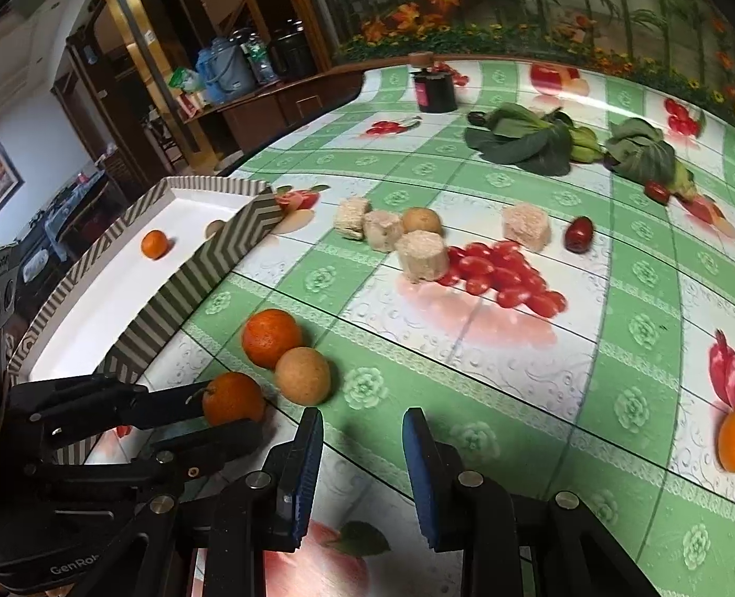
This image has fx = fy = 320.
> Need to know if the surface at (x=223, y=462) is further from the camera than the surface at (x=118, y=234). Answer yes or no.
No.
> quick check: the surface at (x=158, y=246) or the surface at (x=489, y=74) closer to cam?
The surface at (x=158, y=246).
> Which of the surface at (x=316, y=76) and the surface at (x=271, y=357) is at the front, depth-wise?
The surface at (x=271, y=357).
